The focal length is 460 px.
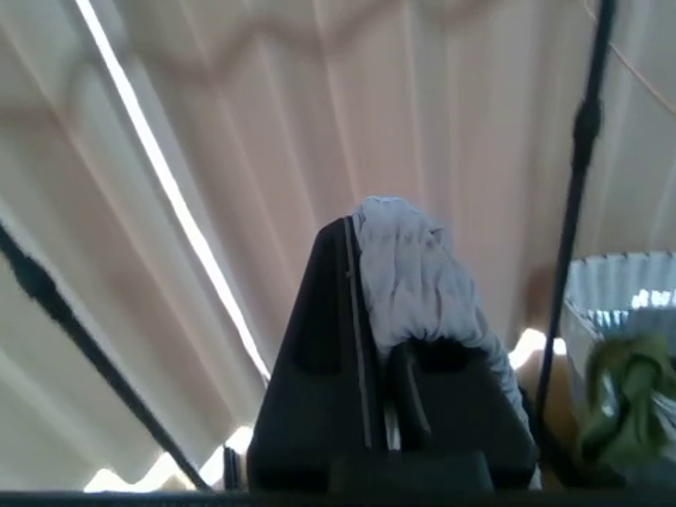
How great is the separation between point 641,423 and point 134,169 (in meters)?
0.81

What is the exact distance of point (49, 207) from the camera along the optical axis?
0.66 metres

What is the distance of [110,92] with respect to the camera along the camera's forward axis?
0.57 m

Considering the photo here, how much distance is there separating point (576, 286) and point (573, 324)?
11.1 centimetres

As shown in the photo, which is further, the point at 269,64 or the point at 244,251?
the point at 244,251

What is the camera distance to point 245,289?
0.84m

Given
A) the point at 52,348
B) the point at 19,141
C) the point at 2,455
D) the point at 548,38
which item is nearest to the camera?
the point at 19,141

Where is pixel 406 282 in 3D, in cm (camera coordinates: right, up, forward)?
(1.3, -0.6, 9.4)

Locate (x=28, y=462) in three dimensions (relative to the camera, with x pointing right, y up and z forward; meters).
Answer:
(-0.716, -0.484, 1.041)

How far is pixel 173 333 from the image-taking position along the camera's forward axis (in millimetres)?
929

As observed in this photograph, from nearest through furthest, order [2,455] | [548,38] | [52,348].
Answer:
1. [548,38]
2. [52,348]
3. [2,455]

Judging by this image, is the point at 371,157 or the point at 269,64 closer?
the point at 269,64

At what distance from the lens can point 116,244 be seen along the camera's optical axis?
764 mm

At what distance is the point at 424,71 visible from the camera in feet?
2.20

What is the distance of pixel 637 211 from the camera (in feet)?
3.35

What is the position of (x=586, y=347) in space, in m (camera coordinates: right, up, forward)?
(0.423, -0.160, 0.797)

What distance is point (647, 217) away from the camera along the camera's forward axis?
1.04 metres

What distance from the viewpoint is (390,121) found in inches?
28.66

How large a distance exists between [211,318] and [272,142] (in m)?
0.36

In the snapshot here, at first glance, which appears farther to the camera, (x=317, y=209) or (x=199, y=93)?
(x=317, y=209)

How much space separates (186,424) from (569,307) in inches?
32.93

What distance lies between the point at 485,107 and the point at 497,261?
363 mm

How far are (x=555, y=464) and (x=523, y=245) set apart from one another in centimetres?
49.4
